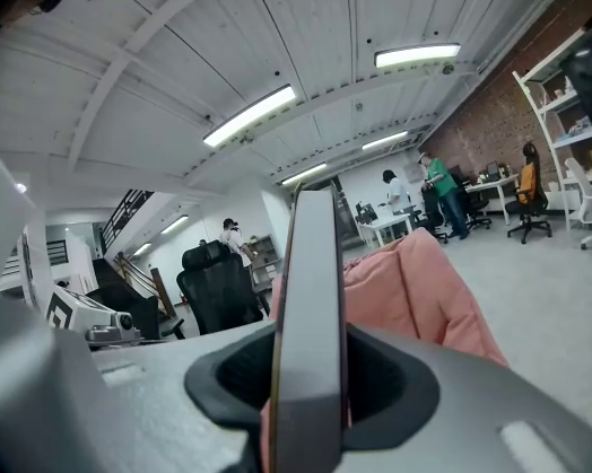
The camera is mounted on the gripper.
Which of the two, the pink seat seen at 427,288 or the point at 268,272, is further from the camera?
The point at 268,272

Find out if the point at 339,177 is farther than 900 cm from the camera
No

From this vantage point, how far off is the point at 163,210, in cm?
~417.8 cm

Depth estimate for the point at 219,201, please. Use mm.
~4778 mm

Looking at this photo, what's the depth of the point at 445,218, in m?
~2.711 m

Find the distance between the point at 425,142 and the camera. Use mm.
~4268 mm

